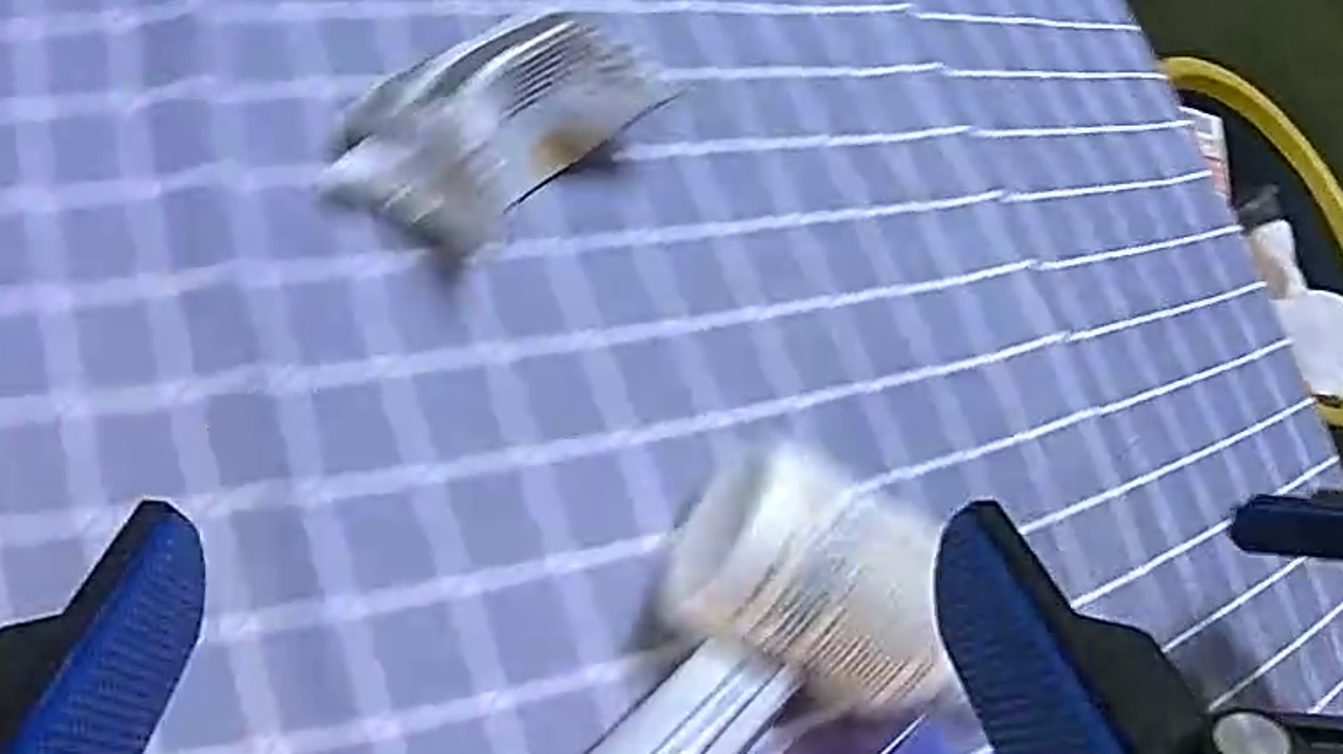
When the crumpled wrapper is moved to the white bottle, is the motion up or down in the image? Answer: down
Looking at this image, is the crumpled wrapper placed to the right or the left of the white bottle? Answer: left
